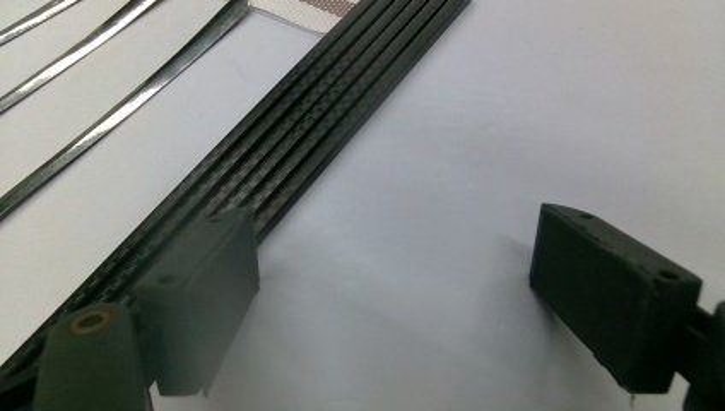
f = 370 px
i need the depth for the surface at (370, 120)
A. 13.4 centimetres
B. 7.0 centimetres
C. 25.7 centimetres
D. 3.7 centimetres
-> A
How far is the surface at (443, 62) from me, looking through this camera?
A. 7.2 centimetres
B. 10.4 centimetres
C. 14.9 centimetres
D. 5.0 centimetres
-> C
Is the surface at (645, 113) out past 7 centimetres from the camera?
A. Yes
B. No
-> A
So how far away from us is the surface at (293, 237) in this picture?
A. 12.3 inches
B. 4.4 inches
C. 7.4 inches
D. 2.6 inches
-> B
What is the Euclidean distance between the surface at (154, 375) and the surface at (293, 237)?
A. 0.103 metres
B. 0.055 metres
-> B
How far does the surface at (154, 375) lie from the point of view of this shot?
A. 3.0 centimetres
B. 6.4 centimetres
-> B
